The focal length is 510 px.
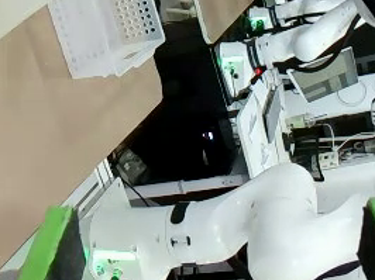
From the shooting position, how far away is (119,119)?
2.639 feet

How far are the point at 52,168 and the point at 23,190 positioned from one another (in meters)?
0.07

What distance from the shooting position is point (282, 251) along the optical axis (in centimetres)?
73.0

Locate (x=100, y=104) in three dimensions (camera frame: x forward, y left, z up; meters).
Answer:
(0.760, 0.131, 0.051)

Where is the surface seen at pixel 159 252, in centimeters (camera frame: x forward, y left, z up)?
(86.9, 4.9, -19.5)

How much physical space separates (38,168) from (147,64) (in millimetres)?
409

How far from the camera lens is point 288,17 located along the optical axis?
8.816 ft

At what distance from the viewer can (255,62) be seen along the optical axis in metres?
1.93

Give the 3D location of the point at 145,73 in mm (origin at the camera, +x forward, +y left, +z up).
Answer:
(929, 77, 120)

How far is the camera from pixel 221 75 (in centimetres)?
193.5

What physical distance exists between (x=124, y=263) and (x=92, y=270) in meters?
0.06

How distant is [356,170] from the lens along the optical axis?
471.9 cm

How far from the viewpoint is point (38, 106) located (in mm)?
609

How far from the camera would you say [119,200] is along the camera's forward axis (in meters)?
0.99

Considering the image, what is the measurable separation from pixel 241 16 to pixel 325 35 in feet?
2.61

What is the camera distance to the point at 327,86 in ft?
9.72
